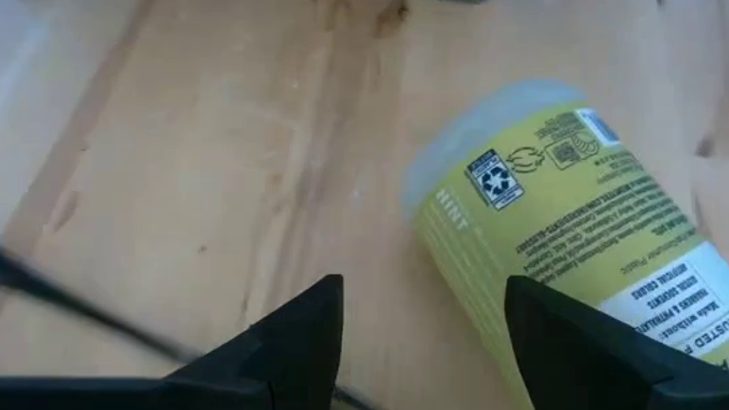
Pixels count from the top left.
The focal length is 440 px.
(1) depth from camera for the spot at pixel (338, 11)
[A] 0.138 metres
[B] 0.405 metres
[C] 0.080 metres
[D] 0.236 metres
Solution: D
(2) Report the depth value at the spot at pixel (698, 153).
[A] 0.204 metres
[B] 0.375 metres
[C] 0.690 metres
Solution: A
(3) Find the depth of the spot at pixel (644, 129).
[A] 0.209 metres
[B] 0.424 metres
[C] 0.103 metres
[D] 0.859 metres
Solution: A
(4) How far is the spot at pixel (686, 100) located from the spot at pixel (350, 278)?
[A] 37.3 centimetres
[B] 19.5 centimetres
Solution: B
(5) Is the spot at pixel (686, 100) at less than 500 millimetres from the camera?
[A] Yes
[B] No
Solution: A
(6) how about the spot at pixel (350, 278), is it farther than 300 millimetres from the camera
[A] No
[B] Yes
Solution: A
